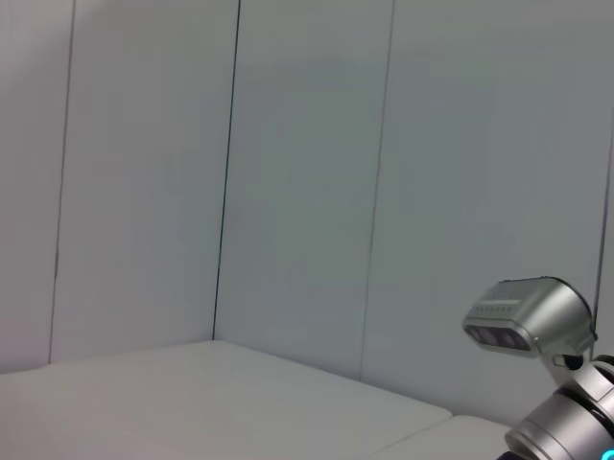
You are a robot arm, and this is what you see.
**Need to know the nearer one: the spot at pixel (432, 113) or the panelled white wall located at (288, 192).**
The spot at pixel (432, 113) is closest.

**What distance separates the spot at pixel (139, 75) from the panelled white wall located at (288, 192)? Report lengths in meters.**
Straight line: 0.371 m.

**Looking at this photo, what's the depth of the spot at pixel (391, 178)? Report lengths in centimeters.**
109.0 cm, roughly.

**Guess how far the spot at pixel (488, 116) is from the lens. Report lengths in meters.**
It's roughly 0.983 m from the lens.

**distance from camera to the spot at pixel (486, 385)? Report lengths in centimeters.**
Approximately 95.6 cm.

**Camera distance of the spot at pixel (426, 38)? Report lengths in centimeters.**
Its depth is about 106.3 cm.

